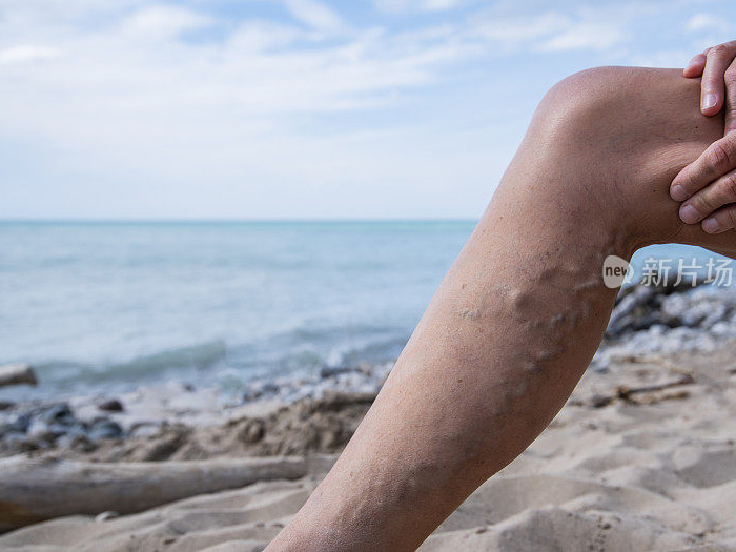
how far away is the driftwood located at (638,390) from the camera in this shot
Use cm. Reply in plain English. The camera is 342 cm from the driftwood located at (638,390).
